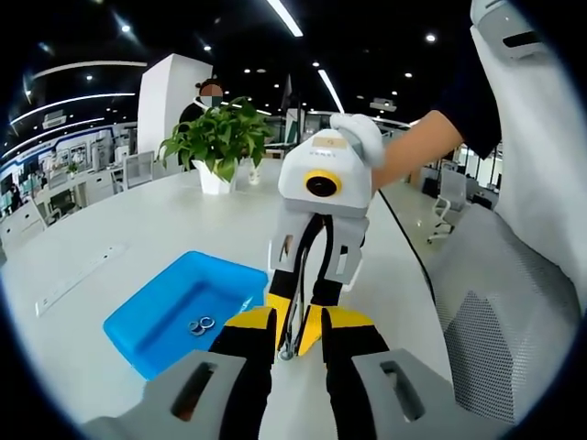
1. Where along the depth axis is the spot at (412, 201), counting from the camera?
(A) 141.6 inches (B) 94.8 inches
A
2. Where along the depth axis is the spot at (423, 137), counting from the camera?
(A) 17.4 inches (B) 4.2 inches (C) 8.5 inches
C
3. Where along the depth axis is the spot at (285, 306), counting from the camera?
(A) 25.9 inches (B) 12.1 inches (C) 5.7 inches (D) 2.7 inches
C
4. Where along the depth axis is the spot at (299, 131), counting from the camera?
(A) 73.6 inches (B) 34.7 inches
A
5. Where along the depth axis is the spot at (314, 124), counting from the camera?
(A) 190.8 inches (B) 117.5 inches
A
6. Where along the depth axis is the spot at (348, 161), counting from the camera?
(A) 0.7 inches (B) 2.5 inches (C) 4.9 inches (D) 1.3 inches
C
